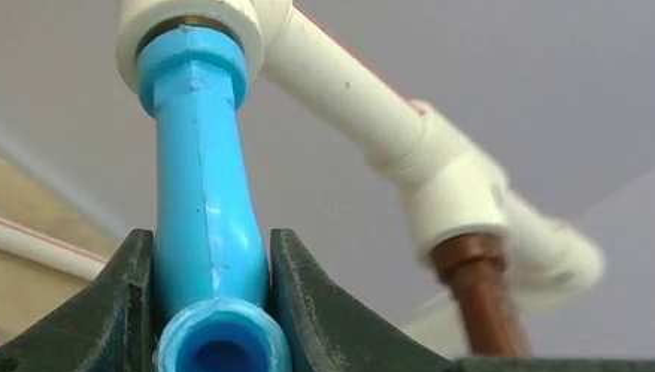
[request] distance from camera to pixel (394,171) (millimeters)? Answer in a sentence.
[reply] From the viewpoint of this photo, pixel (394,171) is 248 mm away.
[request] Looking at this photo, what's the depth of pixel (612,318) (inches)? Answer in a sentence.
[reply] Pixel (612,318) sits 24.7 in from the camera.
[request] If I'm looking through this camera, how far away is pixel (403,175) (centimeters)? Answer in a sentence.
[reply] From the viewpoint of this photo, pixel (403,175) is 24.9 cm away.
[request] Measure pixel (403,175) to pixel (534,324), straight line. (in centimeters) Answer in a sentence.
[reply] The actual distance between pixel (403,175) and pixel (534,324) is close to 48.6 cm.
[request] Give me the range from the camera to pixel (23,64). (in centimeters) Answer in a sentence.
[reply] Along the camera's viewing axis, pixel (23,64) is 57.1 cm out.
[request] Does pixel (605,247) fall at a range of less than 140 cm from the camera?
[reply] yes
